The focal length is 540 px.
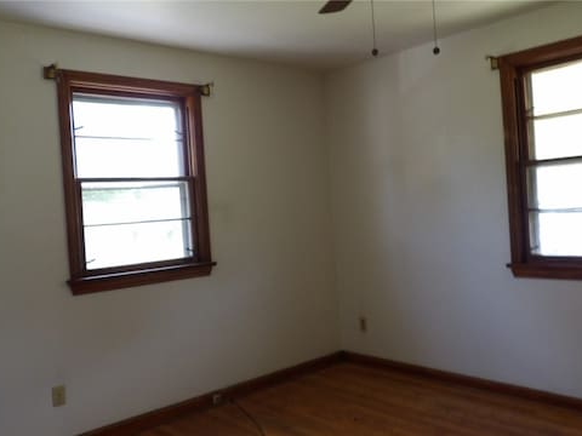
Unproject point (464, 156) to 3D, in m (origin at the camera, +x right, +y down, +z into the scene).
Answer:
(1.19, -0.42, 3.66)

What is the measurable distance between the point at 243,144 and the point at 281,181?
0.45 meters

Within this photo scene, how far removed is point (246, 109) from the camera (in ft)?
13.3

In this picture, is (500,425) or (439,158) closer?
(500,425)

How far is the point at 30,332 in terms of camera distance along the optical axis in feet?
10.0

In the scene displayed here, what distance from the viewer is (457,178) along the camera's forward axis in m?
3.71

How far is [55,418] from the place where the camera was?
3122 mm

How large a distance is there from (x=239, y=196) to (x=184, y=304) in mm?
876

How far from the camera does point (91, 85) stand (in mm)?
3331

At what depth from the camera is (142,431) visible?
339 cm

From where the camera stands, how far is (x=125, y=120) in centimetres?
352

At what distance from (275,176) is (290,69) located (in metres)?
0.88

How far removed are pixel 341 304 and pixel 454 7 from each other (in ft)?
8.34

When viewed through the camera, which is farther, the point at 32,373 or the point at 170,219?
the point at 170,219

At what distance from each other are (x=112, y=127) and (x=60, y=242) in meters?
0.79

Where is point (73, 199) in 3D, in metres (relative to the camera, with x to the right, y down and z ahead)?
(-1.27, -0.11, 3.22)

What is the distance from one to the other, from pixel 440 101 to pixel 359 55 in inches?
28.9

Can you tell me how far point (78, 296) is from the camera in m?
3.23

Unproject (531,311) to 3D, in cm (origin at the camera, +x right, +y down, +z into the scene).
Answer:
(153, 60, 337)

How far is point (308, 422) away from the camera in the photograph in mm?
3362
